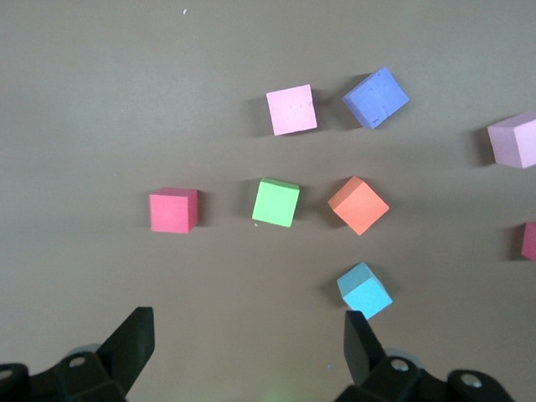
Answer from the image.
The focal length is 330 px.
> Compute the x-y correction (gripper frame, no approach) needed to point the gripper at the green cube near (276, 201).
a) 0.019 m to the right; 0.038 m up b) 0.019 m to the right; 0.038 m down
a)
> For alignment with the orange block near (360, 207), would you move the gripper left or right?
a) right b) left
a)
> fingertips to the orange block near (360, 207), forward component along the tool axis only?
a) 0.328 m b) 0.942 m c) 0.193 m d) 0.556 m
a)
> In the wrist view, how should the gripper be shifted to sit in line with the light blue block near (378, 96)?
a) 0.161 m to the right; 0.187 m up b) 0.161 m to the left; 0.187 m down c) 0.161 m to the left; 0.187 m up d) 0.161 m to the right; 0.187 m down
a)
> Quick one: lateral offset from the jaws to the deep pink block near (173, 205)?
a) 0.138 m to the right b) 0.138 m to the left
b)
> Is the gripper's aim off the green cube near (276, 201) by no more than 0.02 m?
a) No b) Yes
a)
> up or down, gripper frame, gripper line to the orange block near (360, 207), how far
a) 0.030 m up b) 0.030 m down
a)
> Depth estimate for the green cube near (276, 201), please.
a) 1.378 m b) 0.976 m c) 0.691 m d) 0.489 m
d)
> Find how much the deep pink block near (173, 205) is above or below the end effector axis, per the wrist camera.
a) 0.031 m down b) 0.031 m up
b)
